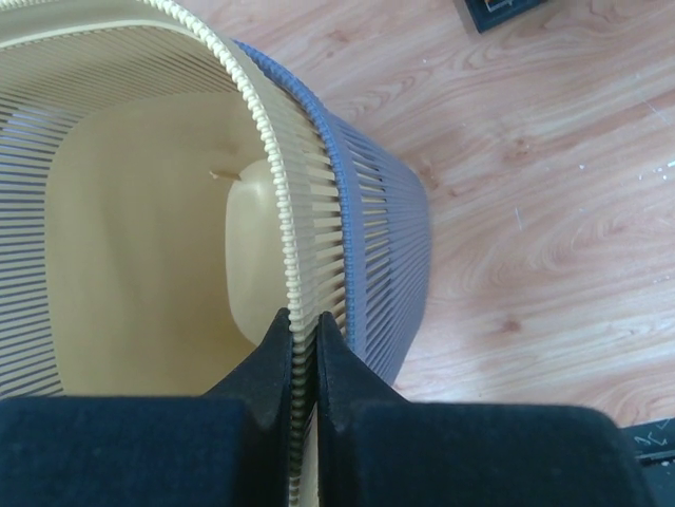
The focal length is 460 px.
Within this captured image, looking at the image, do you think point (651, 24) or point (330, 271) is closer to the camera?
point (330, 271)

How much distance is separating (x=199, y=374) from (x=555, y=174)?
0.36 metres

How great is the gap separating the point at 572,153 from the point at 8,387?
471 millimetres

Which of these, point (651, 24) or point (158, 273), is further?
point (651, 24)

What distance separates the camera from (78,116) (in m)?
0.22

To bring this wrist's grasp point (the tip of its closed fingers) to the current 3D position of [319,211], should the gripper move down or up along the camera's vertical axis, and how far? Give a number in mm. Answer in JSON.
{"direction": "up", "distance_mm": 32}

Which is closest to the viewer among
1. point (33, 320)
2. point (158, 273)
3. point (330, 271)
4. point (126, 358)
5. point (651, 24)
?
point (330, 271)

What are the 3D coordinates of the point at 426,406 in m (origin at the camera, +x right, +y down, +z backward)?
(0.007, 0.011, -0.034)

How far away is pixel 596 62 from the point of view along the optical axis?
432 millimetres

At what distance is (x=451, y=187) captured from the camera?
0.47 metres

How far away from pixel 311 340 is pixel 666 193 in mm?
432

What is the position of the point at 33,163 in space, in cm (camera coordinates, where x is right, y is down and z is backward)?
(-15.3, -4.5, -21.8)

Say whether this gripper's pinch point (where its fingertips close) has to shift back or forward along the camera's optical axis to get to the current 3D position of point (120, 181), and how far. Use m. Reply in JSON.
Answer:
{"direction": "forward", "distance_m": 0.104}

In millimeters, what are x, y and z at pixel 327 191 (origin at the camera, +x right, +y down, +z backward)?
(-3, -19, -140)

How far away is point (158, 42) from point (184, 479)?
0.16m

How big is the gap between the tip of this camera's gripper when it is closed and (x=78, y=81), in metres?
0.14

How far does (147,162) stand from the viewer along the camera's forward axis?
0.26 meters

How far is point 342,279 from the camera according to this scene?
143 millimetres

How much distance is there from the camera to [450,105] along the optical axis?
46.8 centimetres

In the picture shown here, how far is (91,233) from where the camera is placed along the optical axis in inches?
9.81

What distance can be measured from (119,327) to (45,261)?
0.06 meters

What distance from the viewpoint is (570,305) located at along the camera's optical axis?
440mm

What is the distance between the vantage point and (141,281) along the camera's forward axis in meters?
0.28

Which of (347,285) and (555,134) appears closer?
(347,285)

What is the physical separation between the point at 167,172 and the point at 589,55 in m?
0.40

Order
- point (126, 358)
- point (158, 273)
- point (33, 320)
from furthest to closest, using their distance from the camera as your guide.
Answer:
point (158, 273) → point (126, 358) → point (33, 320)

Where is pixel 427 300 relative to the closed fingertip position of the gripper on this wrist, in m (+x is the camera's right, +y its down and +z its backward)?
(0.103, 0.029, -0.328)
